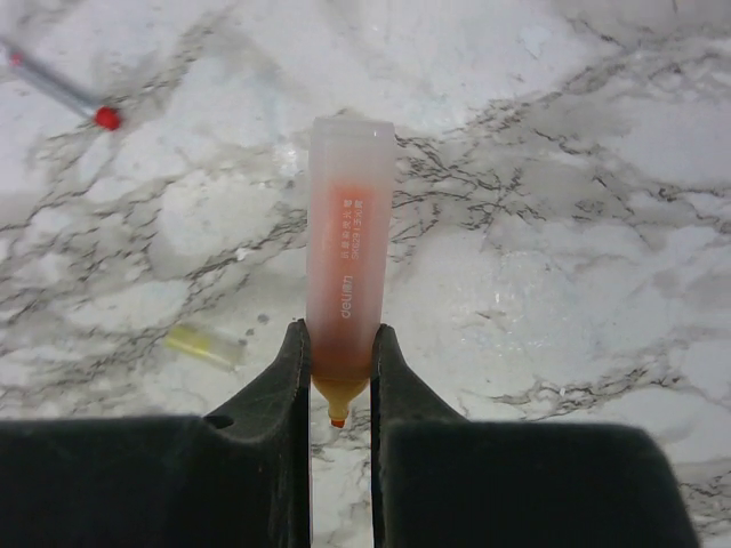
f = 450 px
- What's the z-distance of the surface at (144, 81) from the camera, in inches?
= 8.7
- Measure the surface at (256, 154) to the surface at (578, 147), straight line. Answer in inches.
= 6.3
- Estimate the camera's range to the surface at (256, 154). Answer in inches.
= 8.9
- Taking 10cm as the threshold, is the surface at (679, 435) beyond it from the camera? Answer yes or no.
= Yes
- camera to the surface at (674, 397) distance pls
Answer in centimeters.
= 24.3
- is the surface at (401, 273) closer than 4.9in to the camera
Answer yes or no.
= No
